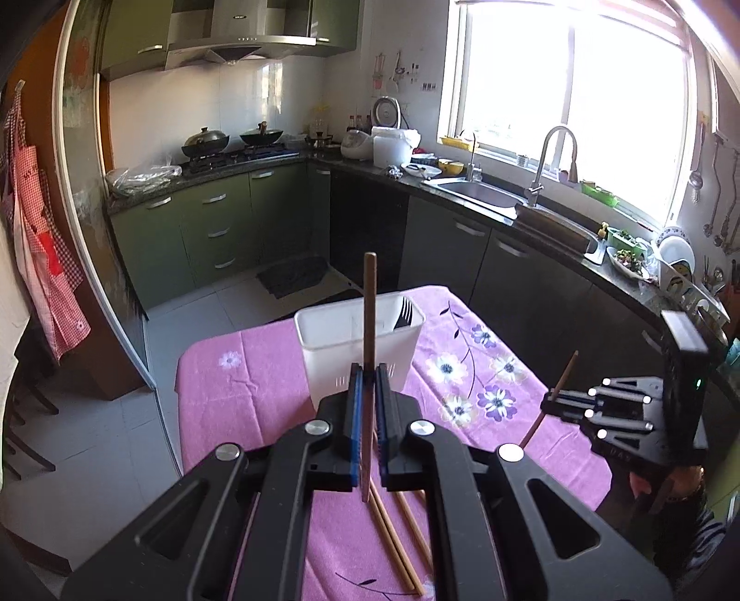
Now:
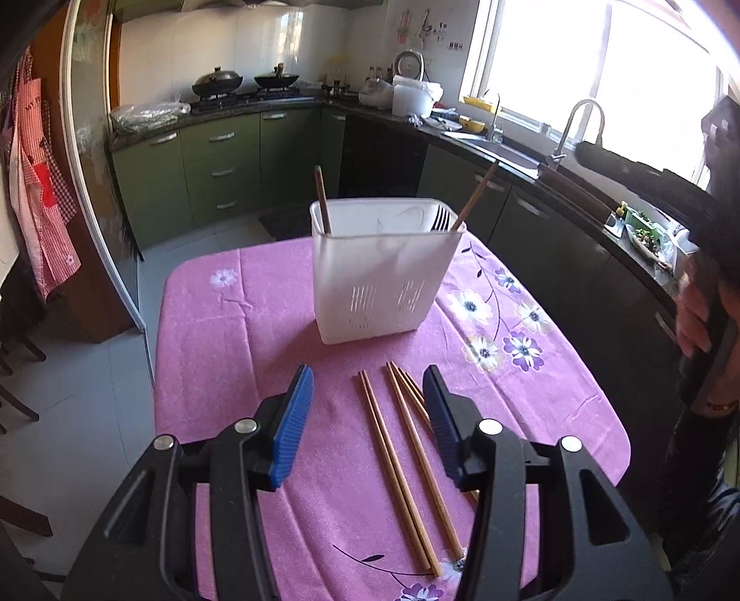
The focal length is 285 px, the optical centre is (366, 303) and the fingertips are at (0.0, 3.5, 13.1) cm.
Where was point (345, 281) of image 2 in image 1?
[327, 374]
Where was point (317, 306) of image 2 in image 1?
[309, 388]
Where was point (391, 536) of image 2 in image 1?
[381, 565]
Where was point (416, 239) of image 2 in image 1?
[382, 339]
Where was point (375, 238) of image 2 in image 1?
[348, 344]
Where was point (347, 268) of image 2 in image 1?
[327, 366]
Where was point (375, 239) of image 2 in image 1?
[347, 345]
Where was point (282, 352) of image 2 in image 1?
[285, 425]
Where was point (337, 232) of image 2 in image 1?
[316, 343]
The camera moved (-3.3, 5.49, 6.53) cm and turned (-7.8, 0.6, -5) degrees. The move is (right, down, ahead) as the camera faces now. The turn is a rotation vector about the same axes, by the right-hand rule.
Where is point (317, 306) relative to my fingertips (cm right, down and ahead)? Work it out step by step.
In image 1: (309, 388)
Lens distortion: too large to triangulate
Estimated depth ≈ 30.0 cm
Right of the camera = (x - centre x) × depth / focal length = (317 - 366) × 30.0 / 285 = -5.2 cm
Down from the camera = (y - centre y) × depth / focal length = (306 - 303) × 30.0 / 285 = 0.3 cm
Offset = (right, down, depth) - fingertips = (-5.2, 0.3, 30.0) - (0.0, 3.5, 13.1) = (-5.2, -3.2, 16.9) cm
Would the fingertips close on that exact spot? no
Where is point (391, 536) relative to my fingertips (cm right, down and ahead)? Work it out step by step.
In image 1: (381, 565)
Lens distortion: too large to triangulate
Estimated depth ≈ 19.6 cm
Right of the camera ≈ 2.3 cm
Down from the camera ≈ 21.6 cm
Offset = (right, down, depth) - fingertips = (2.3, 21.6, 19.6) - (0.0, 3.5, 13.1) = (2.3, 18.1, 6.5) cm
Would the fingertips close on that exact spot? no
